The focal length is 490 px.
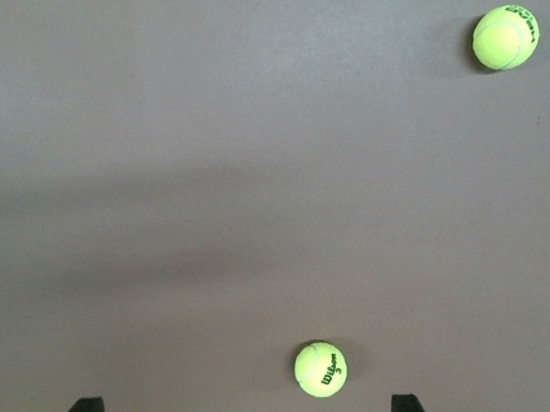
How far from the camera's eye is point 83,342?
2.108 ft

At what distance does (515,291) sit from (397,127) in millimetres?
275

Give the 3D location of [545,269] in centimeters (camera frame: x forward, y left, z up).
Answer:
(62.8, -35.7, -8.4)

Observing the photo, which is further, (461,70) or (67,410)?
(67,410)

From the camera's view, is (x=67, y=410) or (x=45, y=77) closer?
(x=45, y=77)

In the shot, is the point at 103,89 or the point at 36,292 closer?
the point at 103,89

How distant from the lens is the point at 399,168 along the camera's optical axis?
59.6 cm

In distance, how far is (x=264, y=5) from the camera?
55.3 cm

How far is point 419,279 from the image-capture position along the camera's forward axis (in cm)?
62.9

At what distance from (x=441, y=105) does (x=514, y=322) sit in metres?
0.31

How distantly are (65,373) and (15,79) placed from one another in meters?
0.39

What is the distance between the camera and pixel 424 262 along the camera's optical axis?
623mm

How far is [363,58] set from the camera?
1.861ft

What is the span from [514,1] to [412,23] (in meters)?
0.12

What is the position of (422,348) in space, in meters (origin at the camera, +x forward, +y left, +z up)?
(0.651, -0.202, -0.195)

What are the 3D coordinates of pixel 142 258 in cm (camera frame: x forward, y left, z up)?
(61.8, 16.9, -6.7)

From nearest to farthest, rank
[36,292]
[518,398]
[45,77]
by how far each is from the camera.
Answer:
[45,77] < [36,292] < [518,398]

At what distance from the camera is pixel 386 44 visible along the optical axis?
564mm

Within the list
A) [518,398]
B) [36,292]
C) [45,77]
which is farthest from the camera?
[518,398]

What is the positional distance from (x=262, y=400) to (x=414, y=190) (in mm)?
352

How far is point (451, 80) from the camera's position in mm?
574

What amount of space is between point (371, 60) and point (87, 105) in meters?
0.34

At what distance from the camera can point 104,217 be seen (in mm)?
605
